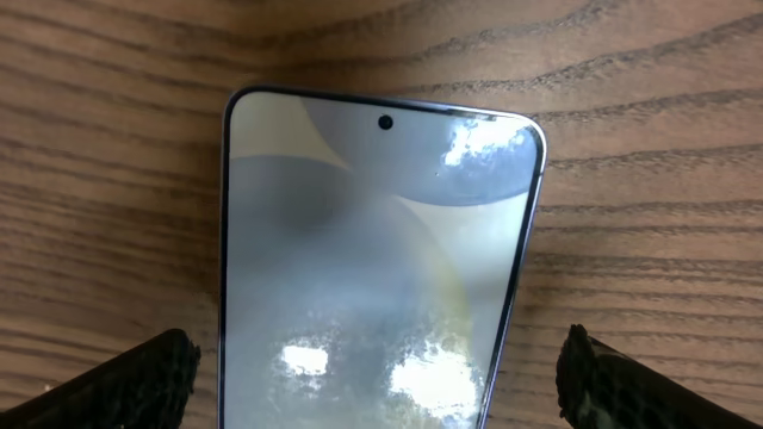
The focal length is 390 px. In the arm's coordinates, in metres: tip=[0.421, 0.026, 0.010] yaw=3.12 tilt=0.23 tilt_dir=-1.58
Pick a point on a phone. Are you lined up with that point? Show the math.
Phone: pixel (376, 249)
Where the gripper would land: (379, 316)
Gap right in the picture ≈ -0.001 m
Gap up in the picture ≈ 0.021 m
Picture right, in the arm's axes = (cos(yaw), sin(yaw)) = (cos(3.12), sin(3.12)) = (-1.000, 0.022)
Picture up, in the arm's axes = (-sin(yaw), cos(yaw)) = (-0.022, -1.000)
Move = gap right × picture right + gap up × picture up = -0.001 × (-1.000, 0.022) + 0.021 × (-0.022, -1.000) = (0.001, -0.021) m
Target = tip + move = (0.421, 0.026) + (0.001, -0.021) = (0.422, 0.005) m
Length of the move = √(0.001² + (-0.021)²) = 0.021 m
Lined up (within 0.02 m)? 0.021 ≥ 0.02, so no
